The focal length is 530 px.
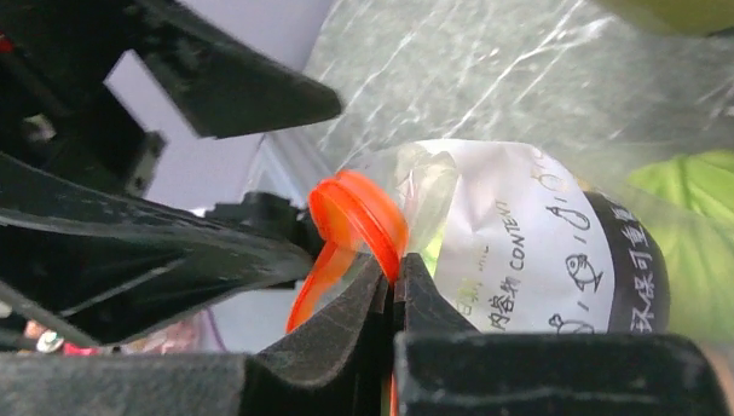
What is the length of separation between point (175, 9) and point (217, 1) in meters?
0.47

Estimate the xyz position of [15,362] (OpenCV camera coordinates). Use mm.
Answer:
(-23, 10, 37)

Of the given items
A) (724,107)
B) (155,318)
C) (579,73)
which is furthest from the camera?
(579,73)

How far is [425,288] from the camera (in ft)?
0.37

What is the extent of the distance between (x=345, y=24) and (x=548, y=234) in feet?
1.85

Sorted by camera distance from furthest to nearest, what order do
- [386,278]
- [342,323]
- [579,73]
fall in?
[579,73] > [386,278] > [342,323]

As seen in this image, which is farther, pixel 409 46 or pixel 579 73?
pixel 409 46

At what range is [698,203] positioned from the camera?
224 millimetres

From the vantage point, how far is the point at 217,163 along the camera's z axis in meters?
0.78

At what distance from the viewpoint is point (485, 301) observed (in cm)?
13.7

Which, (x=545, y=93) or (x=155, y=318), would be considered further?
(x=545, y=93)

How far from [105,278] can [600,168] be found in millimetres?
302

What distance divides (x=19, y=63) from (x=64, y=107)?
1.9 cm

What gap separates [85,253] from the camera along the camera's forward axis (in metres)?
0.18

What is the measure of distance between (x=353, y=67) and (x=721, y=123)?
420 millimetres

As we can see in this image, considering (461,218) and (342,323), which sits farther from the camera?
(461,218)

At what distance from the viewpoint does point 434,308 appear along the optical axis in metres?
0.10

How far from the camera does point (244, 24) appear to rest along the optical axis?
0.67m

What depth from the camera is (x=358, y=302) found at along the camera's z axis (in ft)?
0.35

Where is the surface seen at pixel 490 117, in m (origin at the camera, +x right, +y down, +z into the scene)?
(0.105, -0.076, 0.435)

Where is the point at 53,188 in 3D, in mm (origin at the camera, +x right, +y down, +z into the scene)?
(-87, -6, 155)

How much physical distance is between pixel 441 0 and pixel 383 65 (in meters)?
0.10

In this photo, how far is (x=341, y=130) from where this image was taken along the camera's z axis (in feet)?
2.05
